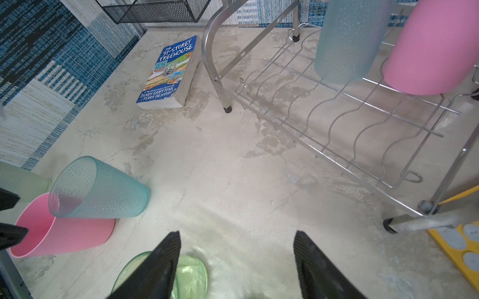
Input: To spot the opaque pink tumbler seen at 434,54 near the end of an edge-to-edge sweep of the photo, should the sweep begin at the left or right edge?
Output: Left
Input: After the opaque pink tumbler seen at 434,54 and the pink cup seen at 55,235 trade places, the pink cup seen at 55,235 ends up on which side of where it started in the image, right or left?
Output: Right
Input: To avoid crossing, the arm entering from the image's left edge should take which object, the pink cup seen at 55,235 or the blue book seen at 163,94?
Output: The pink cup
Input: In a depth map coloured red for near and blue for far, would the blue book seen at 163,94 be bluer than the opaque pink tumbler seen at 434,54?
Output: Yes
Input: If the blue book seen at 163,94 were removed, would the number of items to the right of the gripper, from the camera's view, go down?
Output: No
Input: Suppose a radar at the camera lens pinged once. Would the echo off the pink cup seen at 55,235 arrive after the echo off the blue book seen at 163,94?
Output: No
